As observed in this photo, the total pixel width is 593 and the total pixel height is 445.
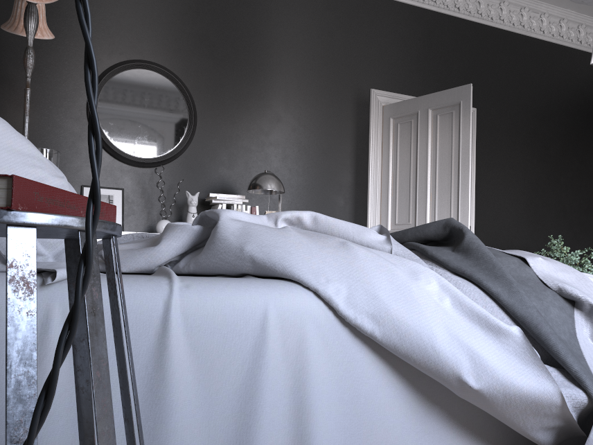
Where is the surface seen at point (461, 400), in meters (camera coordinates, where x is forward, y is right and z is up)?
(1.85, 0.50, -0.54)

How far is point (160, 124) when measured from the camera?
540 cm

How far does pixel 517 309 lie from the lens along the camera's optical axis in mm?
1781

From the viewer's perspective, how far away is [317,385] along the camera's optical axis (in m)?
1.64

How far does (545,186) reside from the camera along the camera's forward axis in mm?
7349

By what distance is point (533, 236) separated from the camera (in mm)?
7214

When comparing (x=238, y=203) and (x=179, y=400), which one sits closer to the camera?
(x=179, y=400)

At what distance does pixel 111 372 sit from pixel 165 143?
13.7 ft

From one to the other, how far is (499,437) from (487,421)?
8 cm

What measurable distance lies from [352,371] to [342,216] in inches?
176

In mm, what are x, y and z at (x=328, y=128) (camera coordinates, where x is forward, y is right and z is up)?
(6137, 321, 930)

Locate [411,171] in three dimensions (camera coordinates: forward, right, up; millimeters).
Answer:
(6068, 1140, 502)

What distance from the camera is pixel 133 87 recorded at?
5.32 m

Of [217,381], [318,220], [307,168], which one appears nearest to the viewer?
[217,381]

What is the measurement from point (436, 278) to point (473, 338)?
215mm

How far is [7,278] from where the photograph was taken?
785 millimetres

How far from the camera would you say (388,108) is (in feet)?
20.9

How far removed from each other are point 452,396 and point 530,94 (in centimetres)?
630

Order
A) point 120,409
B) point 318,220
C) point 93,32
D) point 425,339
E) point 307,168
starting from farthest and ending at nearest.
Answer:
point 307,168 → point 93,32 → point 318,220 → point 425,339 → point 120,409

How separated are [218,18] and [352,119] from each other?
162 centimetres

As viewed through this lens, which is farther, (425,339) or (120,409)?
(425,339)

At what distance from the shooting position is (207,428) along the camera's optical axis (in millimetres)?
1517
